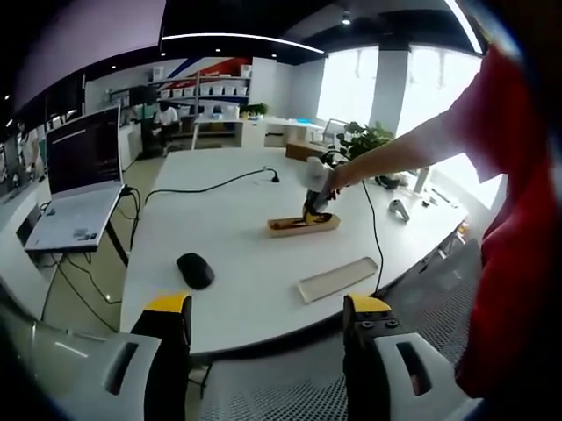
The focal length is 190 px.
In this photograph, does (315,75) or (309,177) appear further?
(315,75)

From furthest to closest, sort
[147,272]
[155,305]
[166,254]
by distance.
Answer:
[166,254] > [147,272] > [155,305]

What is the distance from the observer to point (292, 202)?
0.688 meters

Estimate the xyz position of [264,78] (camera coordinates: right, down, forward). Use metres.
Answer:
(-0.293, -4.066, 4.558)

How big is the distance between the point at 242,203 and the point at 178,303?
562 millimetres

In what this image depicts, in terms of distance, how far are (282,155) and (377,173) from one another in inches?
34.86

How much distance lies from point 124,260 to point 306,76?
5871 mm

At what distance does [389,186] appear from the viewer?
3.245 ft

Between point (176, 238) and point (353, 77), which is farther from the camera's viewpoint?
point (353, 77)

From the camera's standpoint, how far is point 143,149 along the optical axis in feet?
11.243

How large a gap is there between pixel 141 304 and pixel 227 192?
1.662 ft

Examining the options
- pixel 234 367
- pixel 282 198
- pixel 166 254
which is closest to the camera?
pixel 234 367

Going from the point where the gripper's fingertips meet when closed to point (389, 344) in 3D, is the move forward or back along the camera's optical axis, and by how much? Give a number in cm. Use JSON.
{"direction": "back", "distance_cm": 7.4}

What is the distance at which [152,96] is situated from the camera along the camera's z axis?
9.284 feet

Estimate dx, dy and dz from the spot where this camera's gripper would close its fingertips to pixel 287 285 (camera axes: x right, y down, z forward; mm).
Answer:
(31, 108, 259)

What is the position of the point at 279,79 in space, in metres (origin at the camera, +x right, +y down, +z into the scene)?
(0.163, -4.139, 4.689)

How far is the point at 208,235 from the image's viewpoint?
48.4cm

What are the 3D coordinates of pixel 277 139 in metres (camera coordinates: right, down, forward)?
(0.064, -1.813, 4.382)

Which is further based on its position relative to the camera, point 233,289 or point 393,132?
point 393,132

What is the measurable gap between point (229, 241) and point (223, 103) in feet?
17.822

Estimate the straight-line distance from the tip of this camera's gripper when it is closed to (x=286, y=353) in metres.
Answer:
0.253

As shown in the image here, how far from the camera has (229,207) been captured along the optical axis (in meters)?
0.609

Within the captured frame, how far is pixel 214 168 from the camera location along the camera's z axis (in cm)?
88.3

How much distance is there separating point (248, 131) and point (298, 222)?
2.837 meters

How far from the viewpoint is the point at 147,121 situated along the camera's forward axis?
3.078m

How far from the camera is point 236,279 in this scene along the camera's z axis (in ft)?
1.250

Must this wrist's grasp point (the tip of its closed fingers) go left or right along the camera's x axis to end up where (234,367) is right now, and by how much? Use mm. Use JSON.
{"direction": "left", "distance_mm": 65}
